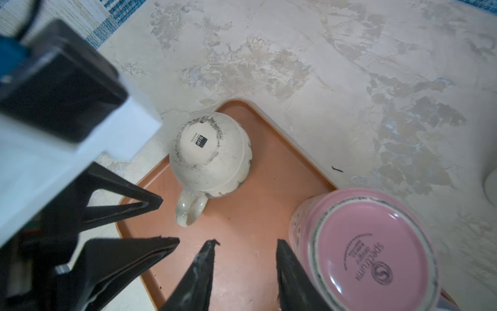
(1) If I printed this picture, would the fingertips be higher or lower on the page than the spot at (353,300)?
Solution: higher
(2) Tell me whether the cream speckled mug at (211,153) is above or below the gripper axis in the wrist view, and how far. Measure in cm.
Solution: up by 0.6 cm
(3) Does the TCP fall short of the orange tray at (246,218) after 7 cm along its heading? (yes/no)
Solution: yes
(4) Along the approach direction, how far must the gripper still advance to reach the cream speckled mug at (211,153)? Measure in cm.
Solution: 10.0 cm
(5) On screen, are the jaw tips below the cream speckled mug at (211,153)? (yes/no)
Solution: yes
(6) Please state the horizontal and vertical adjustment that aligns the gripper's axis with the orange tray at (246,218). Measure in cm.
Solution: right by 0.3 cm, down by 9.8 cm
